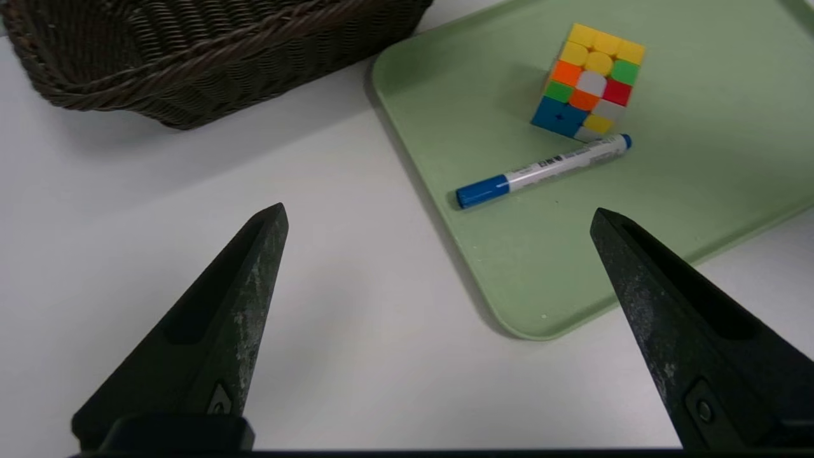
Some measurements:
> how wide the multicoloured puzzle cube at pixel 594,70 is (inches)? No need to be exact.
About 2 inches, judging by the image.
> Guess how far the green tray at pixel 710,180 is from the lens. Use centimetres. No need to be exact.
Roughly 32 centimetres from the viewpoint.
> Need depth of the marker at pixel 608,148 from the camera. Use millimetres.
That's 313 millimetres.
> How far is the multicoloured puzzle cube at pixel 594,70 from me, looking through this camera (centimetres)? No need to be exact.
That's 29 centimetres.
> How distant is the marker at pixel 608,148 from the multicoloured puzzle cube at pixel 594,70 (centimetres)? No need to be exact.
6 centimetres
